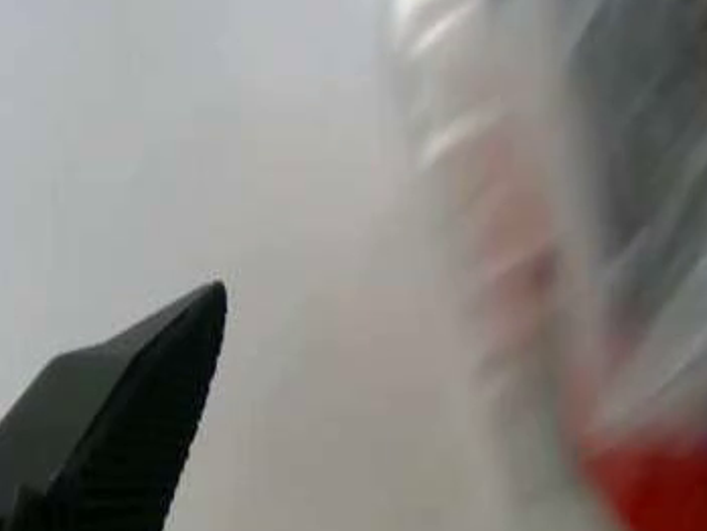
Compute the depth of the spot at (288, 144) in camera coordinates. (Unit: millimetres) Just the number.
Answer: 449
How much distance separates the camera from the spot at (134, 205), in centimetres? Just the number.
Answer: 44.4
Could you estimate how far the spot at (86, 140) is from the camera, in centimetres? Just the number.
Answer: 43.6
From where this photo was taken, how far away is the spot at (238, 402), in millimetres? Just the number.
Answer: 469
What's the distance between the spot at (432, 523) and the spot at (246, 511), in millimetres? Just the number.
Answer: 140
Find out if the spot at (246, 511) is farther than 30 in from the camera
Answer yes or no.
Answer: No
